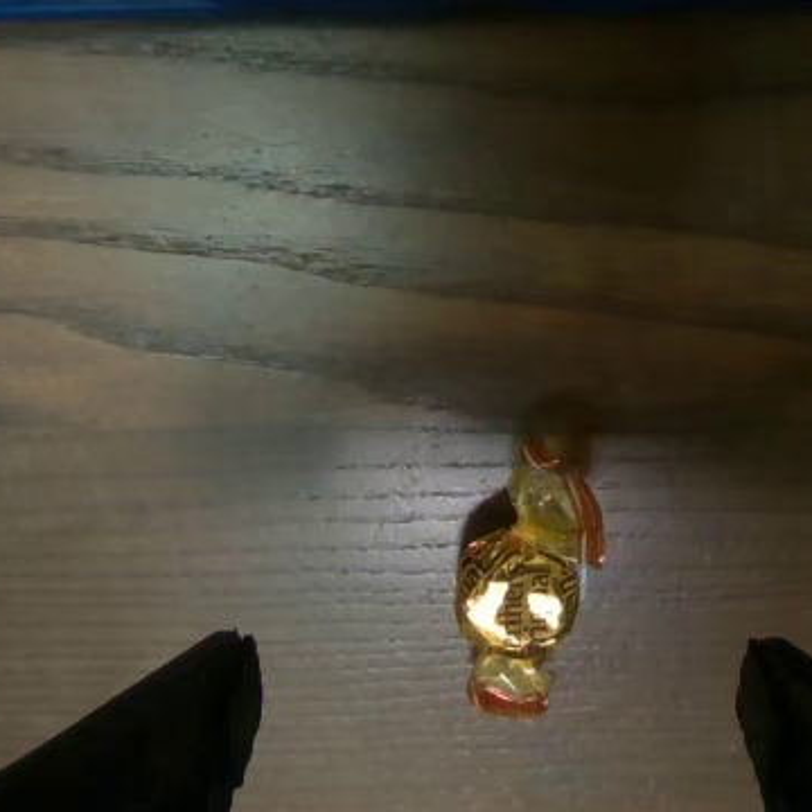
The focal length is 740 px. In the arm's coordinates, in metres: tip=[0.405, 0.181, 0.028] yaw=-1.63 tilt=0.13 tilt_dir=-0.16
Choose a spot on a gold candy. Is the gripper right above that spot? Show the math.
Gold candy: at (519, 567)
Spot straight below the gripper: (509, 526)
Error right in the image ≈ 0.001 m
Error up in the image ≈ -0.007 m
Image right, in the arm's axes = (cos(yaw), sin(yaw)) = (cos(-1.63), sin(-1.63)) = (-0.059, -0.998)
Image up, in the arm's axes = (-sin(yaw), cos(yaw)) = (0.998, -0.059)
Move = error right × image right + error up × image up = 0.001 × (-0.059, -0.998) + (-0.007) × (0.998, -0.059) = (-0.007, -0.001) m
New position = tip + move = (0.405, 0.181) + (-0.007, -0.001) = (0.398, 0.180) m
Length of the move = √((-0.007)² + (-0.001)²) = 0.007 m
Lined up (within 0.02 m)? 0.007 < 0.02, so yes
